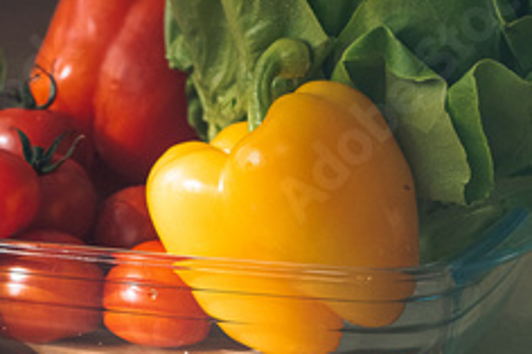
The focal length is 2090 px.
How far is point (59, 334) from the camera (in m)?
0.68
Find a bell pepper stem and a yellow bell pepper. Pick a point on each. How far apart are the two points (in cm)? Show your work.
Bell pepper stem: at (276, 75), depth ≈ 68.6 cm
Yellow bell pepper: at (294, 222), depth ≈ 65.5 cm
Difference in the image plane ≈ 4.5 cm
Depth difference = 68.6 - 65.5 = 3.1 cm
Total distance = sqrt(difference in the image plane^2 + depth difference^2) = sqrt(4.5^2 + 3.1^2) = 5.5 cm
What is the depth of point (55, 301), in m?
0.67
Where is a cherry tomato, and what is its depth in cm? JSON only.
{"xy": [43, 294], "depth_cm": 67.0}
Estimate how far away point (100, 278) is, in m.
0.66
